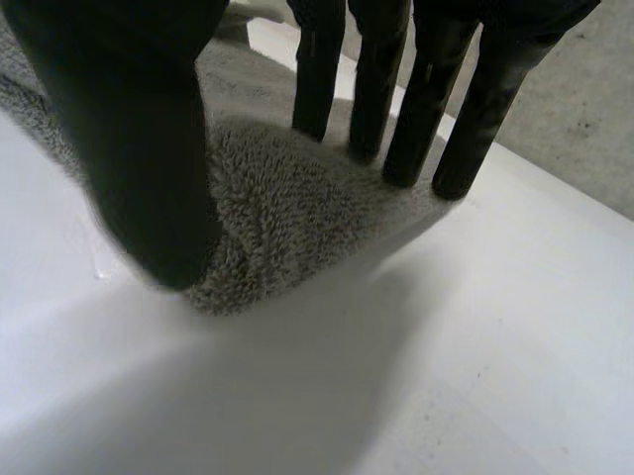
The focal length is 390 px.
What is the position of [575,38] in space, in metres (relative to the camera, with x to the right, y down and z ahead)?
(0.354, -0.266, 0.523)

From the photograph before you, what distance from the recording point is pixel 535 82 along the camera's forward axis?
0.561 m

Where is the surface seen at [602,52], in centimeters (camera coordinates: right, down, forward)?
(38.1, -24.0, 51.0)

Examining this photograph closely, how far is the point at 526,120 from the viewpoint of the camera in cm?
58.1

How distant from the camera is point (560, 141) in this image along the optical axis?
561mm

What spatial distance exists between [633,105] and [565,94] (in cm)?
8.0

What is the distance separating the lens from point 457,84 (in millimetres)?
622

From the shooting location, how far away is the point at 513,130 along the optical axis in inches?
23.37

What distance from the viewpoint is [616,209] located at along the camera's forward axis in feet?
1.760

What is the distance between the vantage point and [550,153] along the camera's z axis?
572 millimetres

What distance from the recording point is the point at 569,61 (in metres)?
0.533

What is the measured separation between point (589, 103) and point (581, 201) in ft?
0.482

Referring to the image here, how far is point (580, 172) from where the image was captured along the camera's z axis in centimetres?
55.4

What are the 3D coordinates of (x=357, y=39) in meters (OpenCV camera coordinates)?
(0.080, -0.360, 0.715)
